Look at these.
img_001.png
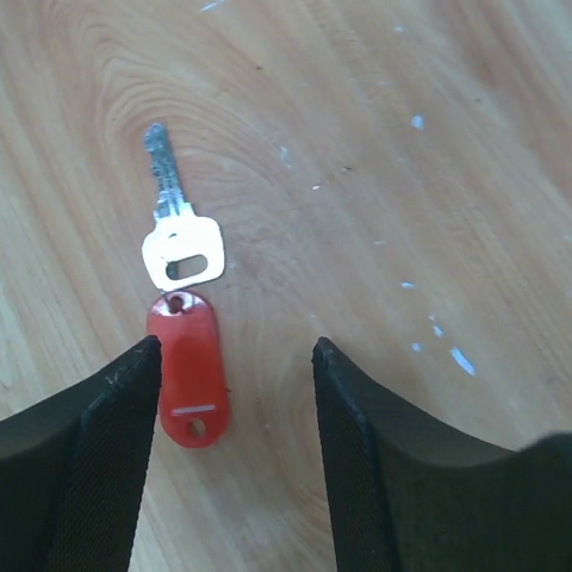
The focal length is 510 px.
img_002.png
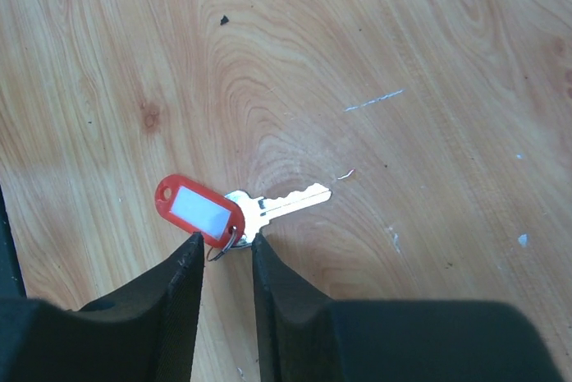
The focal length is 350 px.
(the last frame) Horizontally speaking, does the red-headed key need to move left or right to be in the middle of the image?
Right
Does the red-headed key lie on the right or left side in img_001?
Left
